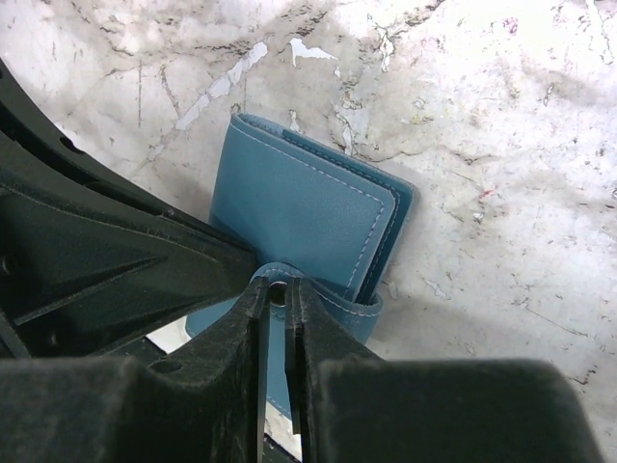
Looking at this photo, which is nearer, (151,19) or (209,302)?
(209,302)

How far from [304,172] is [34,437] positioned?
12.0 centimetres

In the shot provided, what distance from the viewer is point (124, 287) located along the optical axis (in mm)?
142

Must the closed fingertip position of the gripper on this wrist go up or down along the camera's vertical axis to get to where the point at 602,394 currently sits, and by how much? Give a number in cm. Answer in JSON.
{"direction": "down", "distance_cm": 2.8}

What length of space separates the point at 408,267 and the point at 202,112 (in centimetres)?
11.2

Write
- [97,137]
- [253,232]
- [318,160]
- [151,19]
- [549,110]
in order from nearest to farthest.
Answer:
[549,110] < [318,160] < [253,232] < [151,19] < [97,137]

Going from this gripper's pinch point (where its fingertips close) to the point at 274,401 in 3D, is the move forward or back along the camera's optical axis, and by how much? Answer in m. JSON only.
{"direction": "forward", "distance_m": 0.022}

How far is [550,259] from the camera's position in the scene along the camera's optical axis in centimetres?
12.2

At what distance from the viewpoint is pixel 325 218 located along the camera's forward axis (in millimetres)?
140

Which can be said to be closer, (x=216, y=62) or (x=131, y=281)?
(x=131, y=281)

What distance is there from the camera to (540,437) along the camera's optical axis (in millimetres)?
30

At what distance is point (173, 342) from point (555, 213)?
0.200 m

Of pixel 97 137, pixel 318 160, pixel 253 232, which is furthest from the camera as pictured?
pixel 97 137

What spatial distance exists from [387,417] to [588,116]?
0.113 meters

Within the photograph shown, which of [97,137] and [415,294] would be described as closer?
[415,294]

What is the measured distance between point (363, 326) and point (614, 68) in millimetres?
102

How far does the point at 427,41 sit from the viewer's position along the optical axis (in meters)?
0.128

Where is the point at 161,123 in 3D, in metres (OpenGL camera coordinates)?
(-0.072, 0.052, -0.202)

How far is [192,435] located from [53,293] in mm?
107

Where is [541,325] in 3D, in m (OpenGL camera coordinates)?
(0.070, -0.028, -0.127)

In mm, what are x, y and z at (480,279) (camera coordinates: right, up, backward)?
(55, -15, -134)

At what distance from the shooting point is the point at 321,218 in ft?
0.463

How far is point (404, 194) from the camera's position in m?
0.137

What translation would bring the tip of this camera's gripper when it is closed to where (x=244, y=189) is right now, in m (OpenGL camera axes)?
(-0.014, 0.035, -0.009)

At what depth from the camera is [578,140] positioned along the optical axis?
11.2 centimetres

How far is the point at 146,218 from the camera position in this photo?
0.136m

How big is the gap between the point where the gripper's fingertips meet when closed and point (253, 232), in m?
0.024
